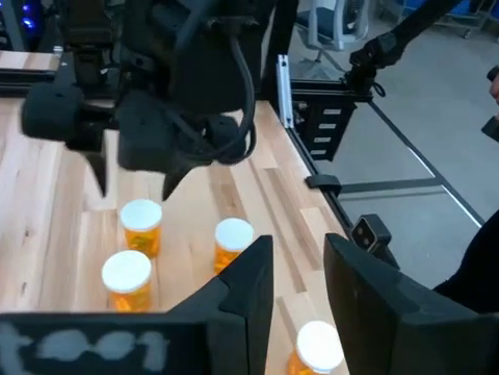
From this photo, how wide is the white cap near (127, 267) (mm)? Approx. 45 mm
